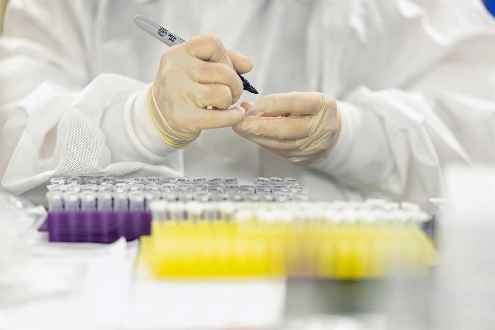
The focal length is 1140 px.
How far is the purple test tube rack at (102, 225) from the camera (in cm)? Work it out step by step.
Opposite edges: (39, 229), (150, 228)
Actual size ~ 8.2 cm
Apparent size = sqrt((150 - 39)**2 + (229 - 228)**2) = 111 px
Distance = focal length * actual size / apparent size = 1140 * 8.2 / 111 = 84.2 cm
